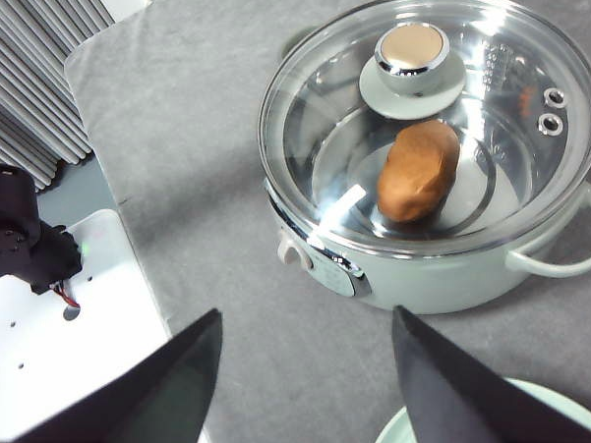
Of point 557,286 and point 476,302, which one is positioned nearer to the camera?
point 476,302

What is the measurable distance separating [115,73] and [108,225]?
0.255m

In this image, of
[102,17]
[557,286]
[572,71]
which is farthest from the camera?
[102,17]

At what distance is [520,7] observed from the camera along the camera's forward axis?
0.321 m

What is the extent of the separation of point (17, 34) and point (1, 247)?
1142 mm

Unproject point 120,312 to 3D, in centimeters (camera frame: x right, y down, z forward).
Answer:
(-18.0, 9.4, 46.5)

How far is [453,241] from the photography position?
0.274m

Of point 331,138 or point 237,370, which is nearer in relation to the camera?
point 237,370

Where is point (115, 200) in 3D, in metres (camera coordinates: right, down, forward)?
(-0.215, -0.025, 0.538)

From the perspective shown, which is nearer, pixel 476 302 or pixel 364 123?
pixel 476 302

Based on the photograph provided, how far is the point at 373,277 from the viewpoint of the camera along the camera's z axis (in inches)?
12.22

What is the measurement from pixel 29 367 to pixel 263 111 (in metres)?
0.354

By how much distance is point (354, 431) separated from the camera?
36.2cm

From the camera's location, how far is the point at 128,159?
0.563 metres

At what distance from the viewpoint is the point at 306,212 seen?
12.27 inches

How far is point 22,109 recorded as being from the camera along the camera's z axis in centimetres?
140.8

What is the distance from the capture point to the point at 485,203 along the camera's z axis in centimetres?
38.0

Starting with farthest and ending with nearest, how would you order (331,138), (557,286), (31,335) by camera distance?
1. (31,335)
2. (331,138)
3. (557,286)

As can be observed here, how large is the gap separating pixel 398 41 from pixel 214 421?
0.338m

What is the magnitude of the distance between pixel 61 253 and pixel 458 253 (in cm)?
41.1

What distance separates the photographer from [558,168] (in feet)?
0.951

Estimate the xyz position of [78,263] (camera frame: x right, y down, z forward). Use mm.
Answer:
(-242, 47, 505)

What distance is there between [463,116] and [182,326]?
13.14 inches
